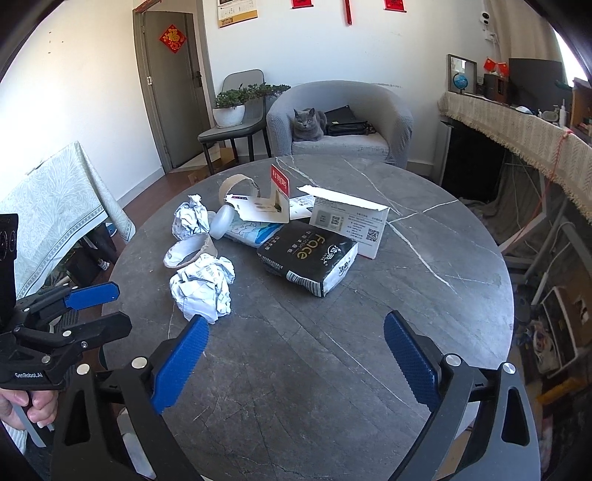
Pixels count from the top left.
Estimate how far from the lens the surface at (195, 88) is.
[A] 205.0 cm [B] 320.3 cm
A

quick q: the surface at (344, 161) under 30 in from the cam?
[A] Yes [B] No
A

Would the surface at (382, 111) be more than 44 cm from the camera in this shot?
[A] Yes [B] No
A

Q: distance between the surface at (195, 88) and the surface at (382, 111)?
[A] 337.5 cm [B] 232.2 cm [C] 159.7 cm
B

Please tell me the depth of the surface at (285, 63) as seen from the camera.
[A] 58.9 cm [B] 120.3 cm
B

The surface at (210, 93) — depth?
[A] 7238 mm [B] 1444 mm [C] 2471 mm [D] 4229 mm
B

